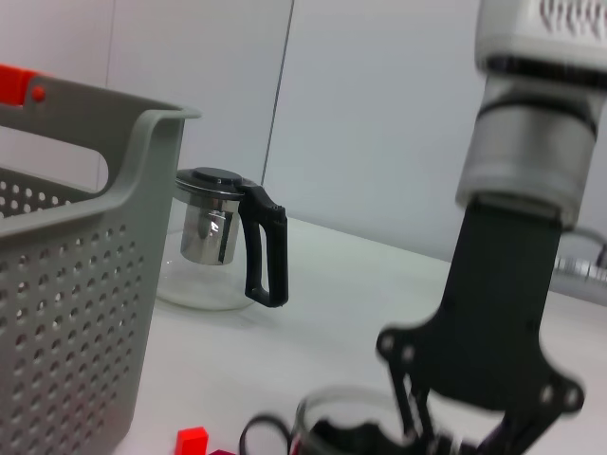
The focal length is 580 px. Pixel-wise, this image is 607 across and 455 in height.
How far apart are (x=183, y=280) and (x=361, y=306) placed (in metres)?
0.201

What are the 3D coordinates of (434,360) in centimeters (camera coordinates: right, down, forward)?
(6.7, 6.4, 28.5)

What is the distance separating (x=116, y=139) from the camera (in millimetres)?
340

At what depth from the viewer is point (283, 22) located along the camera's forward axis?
0.889 m

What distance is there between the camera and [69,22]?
1.779ft

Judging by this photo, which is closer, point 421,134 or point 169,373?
point 169,373

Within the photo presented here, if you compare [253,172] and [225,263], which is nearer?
[225,263]

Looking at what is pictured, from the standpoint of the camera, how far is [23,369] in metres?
0.219

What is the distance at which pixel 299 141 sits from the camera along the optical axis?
939mm

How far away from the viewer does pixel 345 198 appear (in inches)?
36.86

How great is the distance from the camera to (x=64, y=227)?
221mm

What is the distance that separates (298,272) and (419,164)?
0.997 ft

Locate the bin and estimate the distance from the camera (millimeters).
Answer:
[76,237], 230 millimeters

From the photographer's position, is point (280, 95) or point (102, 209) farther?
point (280, 95)

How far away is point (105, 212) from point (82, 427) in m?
0.105

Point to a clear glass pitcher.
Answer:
(223, 246)

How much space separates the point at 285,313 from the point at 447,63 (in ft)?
1.572

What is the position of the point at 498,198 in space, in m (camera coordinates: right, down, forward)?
(0.097, -0.016, 0.279)

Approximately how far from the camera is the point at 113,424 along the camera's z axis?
30.7 cm
